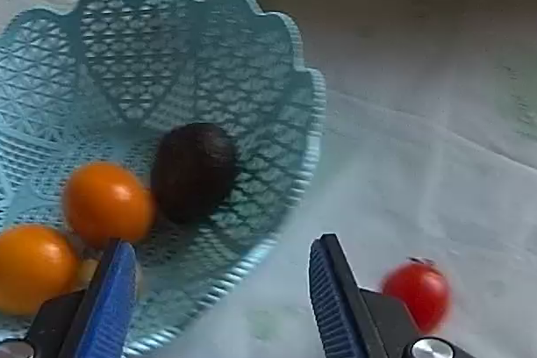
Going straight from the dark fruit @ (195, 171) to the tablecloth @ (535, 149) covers 0.153 meters.
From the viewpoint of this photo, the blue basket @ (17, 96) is 0.285 meters away.
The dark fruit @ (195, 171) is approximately 0.036 meters in width.
